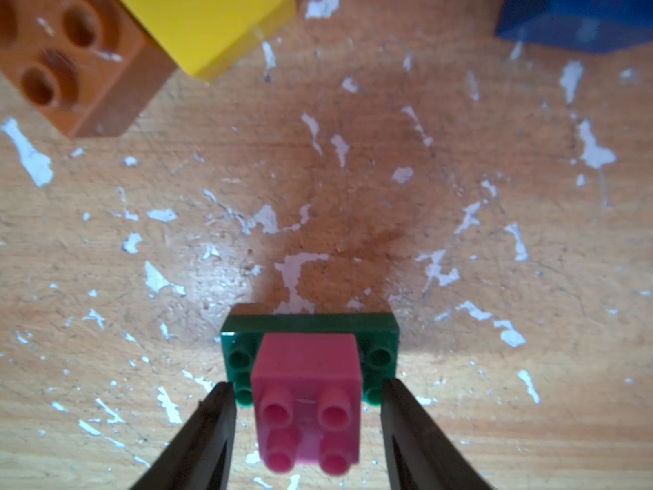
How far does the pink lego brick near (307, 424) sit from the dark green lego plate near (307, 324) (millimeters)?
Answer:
29
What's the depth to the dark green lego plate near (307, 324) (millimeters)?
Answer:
100
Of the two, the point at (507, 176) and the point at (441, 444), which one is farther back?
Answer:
point at (507, 176)
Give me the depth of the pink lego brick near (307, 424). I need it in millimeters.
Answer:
80
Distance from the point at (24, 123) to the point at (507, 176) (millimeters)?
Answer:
154
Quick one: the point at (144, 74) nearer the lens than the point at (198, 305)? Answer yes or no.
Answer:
yes
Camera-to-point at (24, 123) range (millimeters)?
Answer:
79
